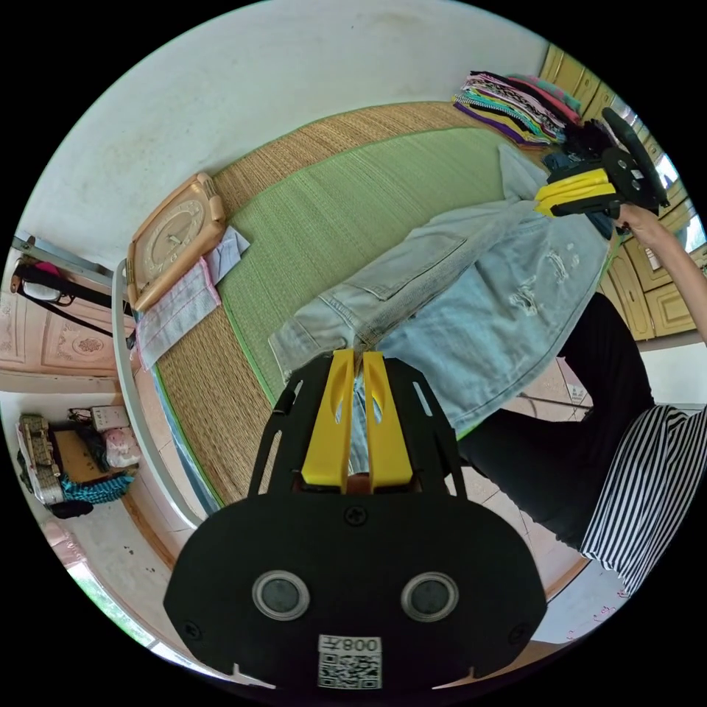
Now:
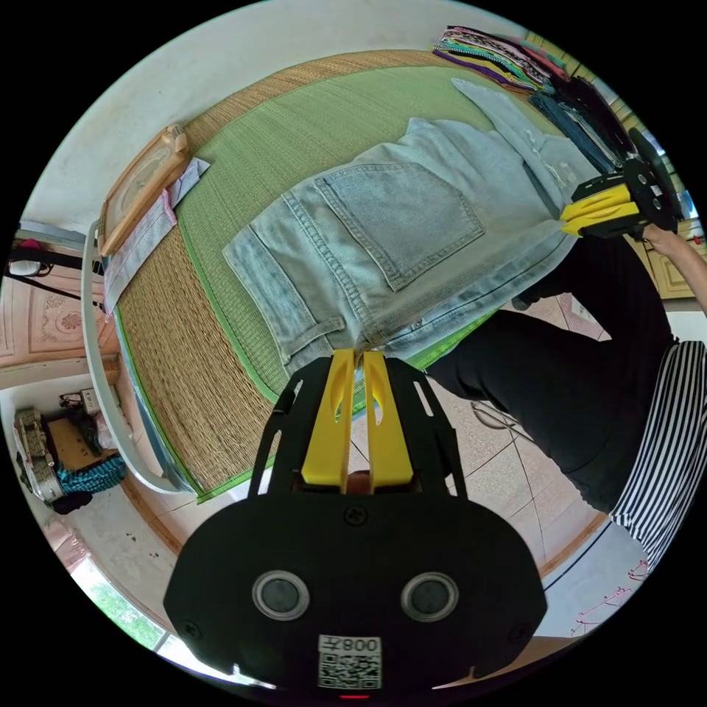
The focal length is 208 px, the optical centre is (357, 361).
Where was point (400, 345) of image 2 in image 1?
hidden
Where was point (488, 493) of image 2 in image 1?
hidden
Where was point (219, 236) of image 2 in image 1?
[270, 333]
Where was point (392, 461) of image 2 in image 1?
on the gripper
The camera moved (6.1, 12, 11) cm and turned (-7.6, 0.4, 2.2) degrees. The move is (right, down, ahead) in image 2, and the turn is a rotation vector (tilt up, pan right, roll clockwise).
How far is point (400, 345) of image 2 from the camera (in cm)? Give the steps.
In image 1: hidden, so can't triangulate
Depth by eye: about 26.0 cm
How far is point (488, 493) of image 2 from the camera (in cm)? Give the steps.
In image 1: hidden, so can't triangulate
Depth by eye: about 97.5 cm
